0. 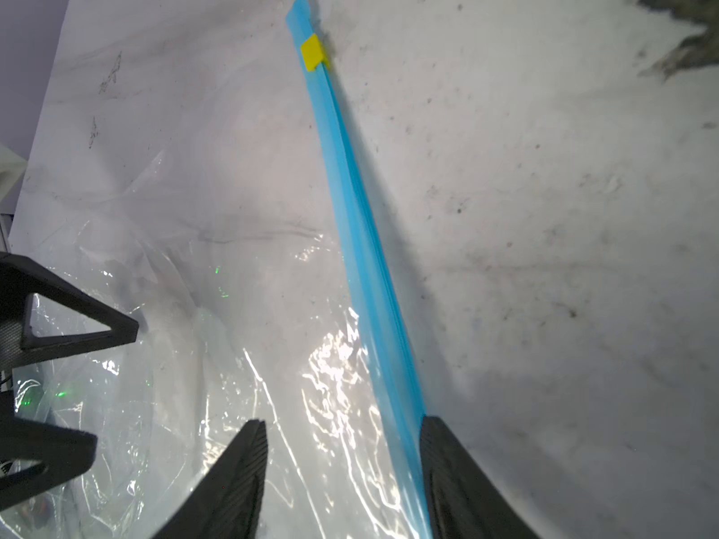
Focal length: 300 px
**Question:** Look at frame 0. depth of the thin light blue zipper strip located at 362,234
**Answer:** around 124 mm

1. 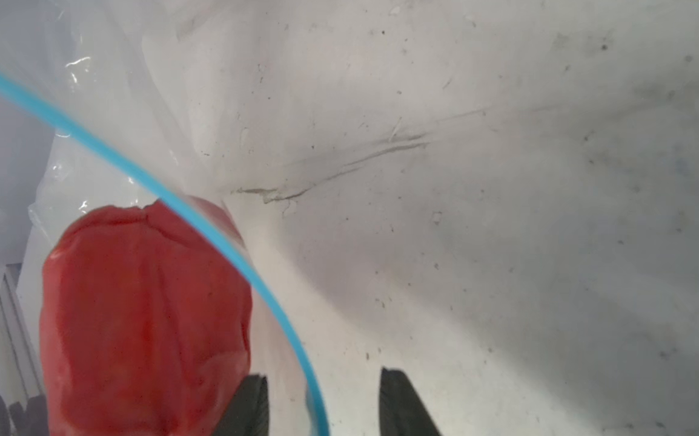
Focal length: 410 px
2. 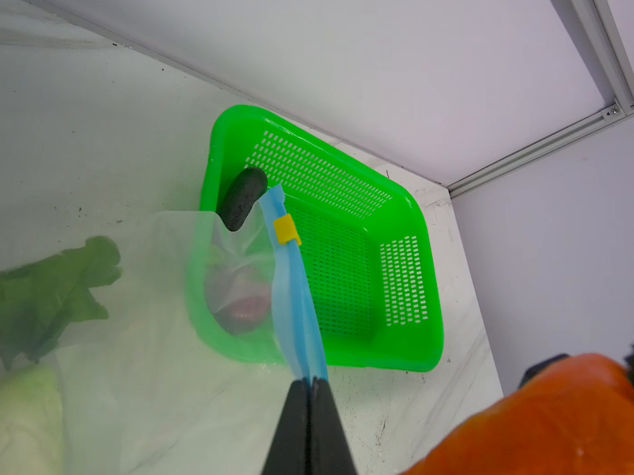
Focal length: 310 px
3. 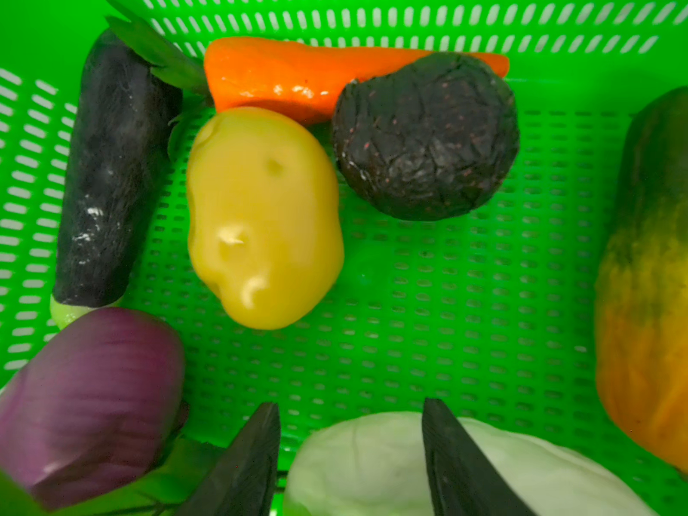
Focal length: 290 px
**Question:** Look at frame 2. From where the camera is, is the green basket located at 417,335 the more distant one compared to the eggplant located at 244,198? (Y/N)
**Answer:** Y

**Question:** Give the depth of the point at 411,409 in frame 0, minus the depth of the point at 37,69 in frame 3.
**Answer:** -29 mm

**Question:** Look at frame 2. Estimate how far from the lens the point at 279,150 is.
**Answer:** around 403 mm

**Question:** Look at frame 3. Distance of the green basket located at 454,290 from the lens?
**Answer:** around 143 mm

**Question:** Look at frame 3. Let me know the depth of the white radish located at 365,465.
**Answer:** around 106 mm

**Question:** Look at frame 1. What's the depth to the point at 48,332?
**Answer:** around 108 mm

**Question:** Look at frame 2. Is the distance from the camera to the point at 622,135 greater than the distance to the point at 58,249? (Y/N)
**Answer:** Y

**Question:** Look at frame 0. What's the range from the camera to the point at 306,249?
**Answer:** around 142 mm

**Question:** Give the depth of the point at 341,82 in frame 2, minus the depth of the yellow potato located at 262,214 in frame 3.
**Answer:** 393 mm

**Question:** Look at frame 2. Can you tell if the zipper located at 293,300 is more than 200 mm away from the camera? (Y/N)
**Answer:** N

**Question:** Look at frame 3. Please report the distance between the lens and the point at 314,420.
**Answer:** around 148 mm

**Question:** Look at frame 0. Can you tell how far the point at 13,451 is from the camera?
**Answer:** around 103 mm

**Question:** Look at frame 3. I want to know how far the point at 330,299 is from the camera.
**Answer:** around 153 mm

